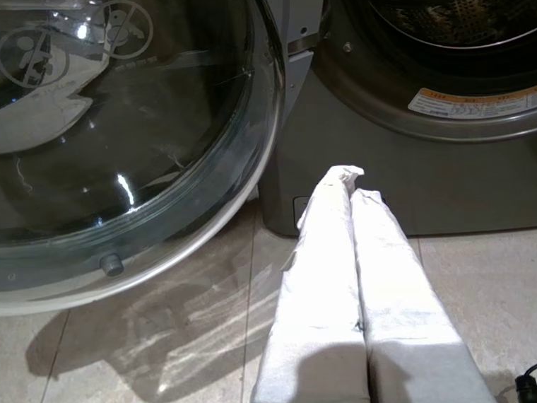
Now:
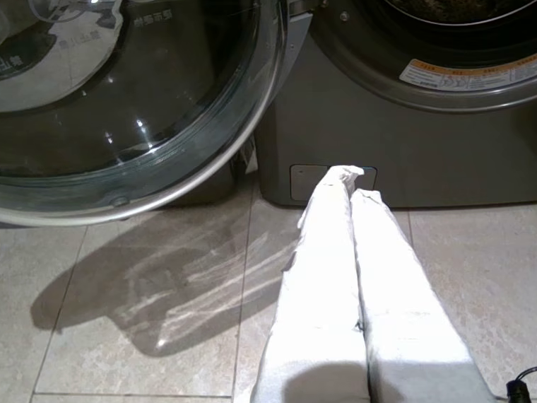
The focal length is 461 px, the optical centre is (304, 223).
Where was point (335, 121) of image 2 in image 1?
[340, 154]
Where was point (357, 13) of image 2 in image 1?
[361, 43]
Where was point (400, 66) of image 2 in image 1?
[409, 96]
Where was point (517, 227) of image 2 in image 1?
[533, 253]
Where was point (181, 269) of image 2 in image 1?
[182, 306]
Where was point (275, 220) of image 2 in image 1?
[279, 251]
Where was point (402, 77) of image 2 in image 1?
[411, 107]
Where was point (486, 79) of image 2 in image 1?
[500, 106]
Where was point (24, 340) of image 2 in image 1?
[19, 388]
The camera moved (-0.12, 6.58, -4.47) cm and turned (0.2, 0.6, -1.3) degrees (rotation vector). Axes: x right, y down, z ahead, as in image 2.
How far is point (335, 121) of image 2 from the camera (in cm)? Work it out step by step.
In image 1: (340, 154)
Lens distortion: small
Without the rotation = (340, 154) rotated by (-0.2, -0.6, 1.3) degrees = (337, 156)
Parallax in y = 156 - 121 = 35 px
Pixels from centre = 156 - 223 = -67 px
Depth = (focal length * move down - pixels from centre * move ahead) / parallax = (461 * 6.58 - (-67) * (-4.47)) / 35 = (3033.38 - 299.49) / 35 = 2733.89 / 35 = 78.1 cm
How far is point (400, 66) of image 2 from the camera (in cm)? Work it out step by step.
In image 1: (409, 96)
Lens distortion: small
Without the rotation = (409, 96) rotated by (-0.2, -0.6, 1.3) degrees = (407, 100)
Parallax in y = 100 - 66 = 34 px
Pixels from centre = 100 - 223 = -123 px
Depth = (focal length * move down - pixels from centre * move ahead) / parallax = (461 * 6.58 - (-123) * (-4.47)) / 34 = (3033.38 - 549.81) / 34 = 2483.57 / 34 = 73.0 cm
